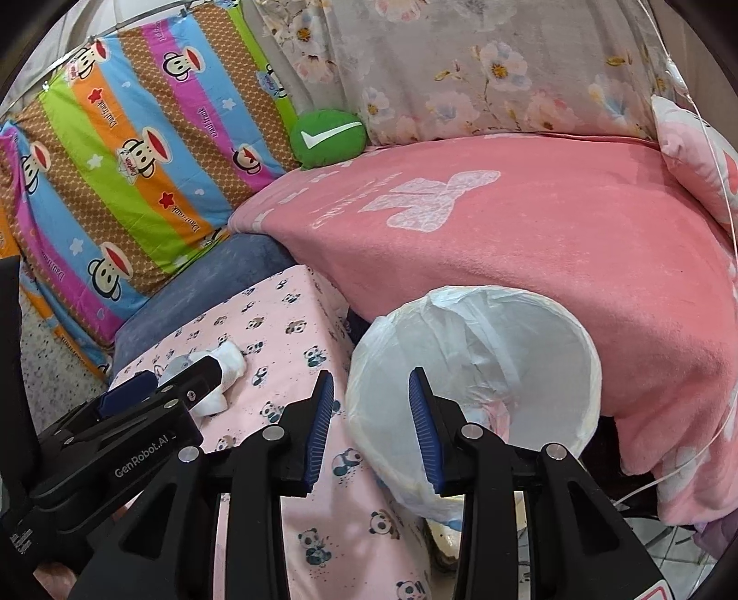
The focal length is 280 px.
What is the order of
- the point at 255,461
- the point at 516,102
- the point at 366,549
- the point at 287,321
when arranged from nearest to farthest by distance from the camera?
the point at 255,461 → the point at 366,549 → the point at 287,321 → the point at 516,102

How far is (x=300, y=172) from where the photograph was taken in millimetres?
1162

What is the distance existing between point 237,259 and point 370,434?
0.76 m

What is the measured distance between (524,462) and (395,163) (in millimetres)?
870

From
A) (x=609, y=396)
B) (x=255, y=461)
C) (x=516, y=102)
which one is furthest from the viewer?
(x=516, y=102)

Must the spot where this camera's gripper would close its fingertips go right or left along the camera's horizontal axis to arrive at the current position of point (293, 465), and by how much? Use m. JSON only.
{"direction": "left", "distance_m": 0.022}

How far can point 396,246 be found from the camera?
0.42m

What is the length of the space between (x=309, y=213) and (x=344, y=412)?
524 millimetres

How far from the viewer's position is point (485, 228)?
1.194 ft

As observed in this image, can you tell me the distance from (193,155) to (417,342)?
42.95 inches

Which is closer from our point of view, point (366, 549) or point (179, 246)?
point (366, 549)

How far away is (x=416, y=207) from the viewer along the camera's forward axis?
0.48 metres

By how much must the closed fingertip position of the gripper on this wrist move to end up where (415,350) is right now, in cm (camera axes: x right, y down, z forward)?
(5.5, 1.3, 22.6)

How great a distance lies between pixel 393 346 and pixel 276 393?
0.497 feet

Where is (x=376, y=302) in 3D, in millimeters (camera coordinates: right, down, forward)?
(10, -16, 557)

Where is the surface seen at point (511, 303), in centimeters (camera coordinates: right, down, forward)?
(16.2, -0.9, 30.3)

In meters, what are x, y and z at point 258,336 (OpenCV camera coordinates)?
(-0.177, 0.040, 0.426)

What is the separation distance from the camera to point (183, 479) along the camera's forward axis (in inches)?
2.07

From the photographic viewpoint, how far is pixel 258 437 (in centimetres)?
7.3

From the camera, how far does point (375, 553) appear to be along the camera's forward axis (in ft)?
0.52

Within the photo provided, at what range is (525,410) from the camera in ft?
1.19

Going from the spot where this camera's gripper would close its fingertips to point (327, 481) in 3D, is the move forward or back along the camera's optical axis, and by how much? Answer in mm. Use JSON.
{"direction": "forward", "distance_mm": 91}

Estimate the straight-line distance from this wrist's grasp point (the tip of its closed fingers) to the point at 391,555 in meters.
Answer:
0.15

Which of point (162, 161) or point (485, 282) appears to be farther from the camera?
point (162, 161)

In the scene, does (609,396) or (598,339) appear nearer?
(598,339)

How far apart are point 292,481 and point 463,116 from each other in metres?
1.06

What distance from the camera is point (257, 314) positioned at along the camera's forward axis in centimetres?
48.0
